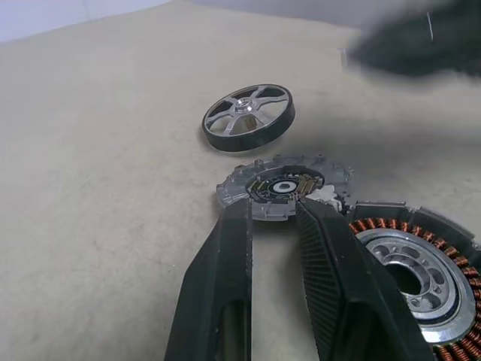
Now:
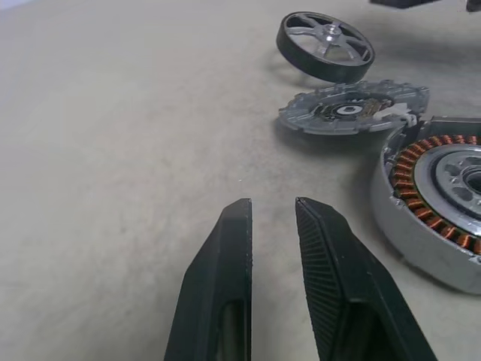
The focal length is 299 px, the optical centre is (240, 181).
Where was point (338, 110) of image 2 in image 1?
[274, 187]
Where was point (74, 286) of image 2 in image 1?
out of view
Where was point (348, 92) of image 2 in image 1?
[285, 165]
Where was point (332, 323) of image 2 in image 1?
on the gripper
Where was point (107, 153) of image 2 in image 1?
[32, 233]
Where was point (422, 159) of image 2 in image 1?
hidden
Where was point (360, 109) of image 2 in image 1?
[294, 186]
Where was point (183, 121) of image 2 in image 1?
[120, 194]
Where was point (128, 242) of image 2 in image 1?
[41, 349]
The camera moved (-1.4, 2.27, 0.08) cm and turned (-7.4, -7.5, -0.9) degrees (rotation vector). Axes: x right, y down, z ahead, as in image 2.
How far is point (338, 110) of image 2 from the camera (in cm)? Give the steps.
Same point in image 1: (274, 187)
Lens distortion: small
Without the rotation = (274, 187) rotated by (7.4, 7.5, 0.9) degrees = (315, 149)
Disparity in y = 149 − 110 = 39 px
Pixels from centre = 149 − 181 = -32 px
Depth = (focal length × move down − pixels from centre × move ahead) / disparity = (299 × 2.27 − (-32) × 0.08) / 39 = (678.73 − (-2.56)) / 39 = 681.29 / 39 = 17.5 cm
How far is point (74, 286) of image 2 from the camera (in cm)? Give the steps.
Same point in image 1: out of view, so can't triangulate
Depth by eye ≈ 12.4 cm
